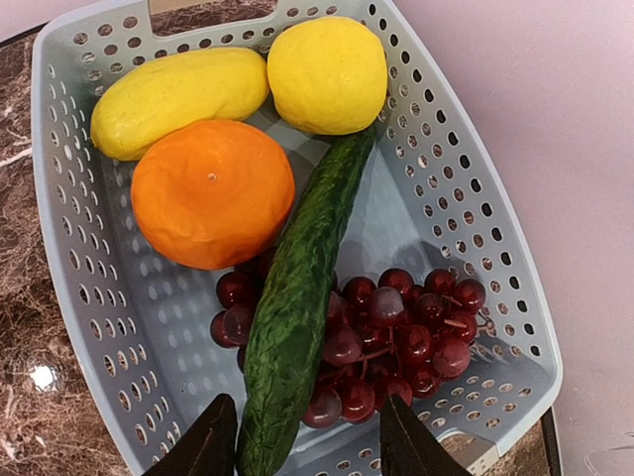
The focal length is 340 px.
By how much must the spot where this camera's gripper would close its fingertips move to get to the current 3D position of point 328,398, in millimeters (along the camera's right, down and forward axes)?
(8, 16, 40)

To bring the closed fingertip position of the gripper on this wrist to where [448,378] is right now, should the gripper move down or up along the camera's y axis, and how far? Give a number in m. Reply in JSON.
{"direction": "down", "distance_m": 0.023}

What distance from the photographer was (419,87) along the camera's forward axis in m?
0.183

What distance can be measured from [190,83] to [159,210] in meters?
0.076

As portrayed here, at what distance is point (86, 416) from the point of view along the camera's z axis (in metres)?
0.155

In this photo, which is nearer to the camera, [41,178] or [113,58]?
[41,178]

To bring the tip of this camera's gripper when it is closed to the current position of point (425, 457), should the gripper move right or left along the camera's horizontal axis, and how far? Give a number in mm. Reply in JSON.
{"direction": "right", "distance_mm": 25}

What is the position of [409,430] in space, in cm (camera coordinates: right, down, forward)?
(2.5, 4.6, 7.0)

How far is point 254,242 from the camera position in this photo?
154mm

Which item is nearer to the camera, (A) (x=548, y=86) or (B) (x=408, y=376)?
(B) (x=408, y=376)

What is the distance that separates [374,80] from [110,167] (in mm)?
170

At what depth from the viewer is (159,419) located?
133mm

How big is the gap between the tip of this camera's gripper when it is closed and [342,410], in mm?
57

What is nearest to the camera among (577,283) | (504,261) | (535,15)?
(504,261)

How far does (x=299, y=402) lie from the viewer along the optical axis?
0.317ft

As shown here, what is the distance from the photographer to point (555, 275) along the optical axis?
268 mm

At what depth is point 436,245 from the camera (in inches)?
8.64

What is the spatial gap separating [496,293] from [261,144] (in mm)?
159

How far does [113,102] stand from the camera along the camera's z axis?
0.145 m

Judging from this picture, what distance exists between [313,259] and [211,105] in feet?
0.343

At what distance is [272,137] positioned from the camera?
22.1 cm

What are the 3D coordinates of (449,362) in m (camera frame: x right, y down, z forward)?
(0.070, 0.061, 0.151)

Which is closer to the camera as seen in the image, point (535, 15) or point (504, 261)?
point (504, 261)

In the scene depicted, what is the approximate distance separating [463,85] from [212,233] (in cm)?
29.9

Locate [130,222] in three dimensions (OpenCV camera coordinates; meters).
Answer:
(-0.108, -0.010, 0.187)

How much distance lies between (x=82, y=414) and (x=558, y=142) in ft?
1.321

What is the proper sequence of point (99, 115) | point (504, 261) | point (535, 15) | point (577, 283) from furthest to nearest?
point (577, 283)
point (535, 15)
point (504, 261)
point (99, 115)
